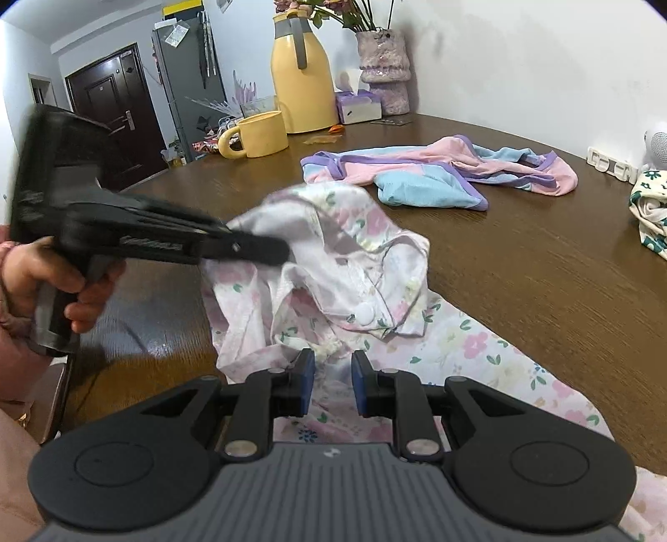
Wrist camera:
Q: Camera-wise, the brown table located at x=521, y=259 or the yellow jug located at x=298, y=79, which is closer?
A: The closer one is the brown table.
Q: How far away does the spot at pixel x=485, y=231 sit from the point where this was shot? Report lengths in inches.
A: 10 inches or so.
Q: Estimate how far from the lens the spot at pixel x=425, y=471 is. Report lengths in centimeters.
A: Around 5 centimeters.
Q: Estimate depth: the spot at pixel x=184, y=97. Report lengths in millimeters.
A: The spot at pixel x=184, y=97 sits about 2259 millimeters away.
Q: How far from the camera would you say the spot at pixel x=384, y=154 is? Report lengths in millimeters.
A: Depth: 425 millimeters.
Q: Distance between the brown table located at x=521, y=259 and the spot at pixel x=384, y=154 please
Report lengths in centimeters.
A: I'd say 27 centimeters.
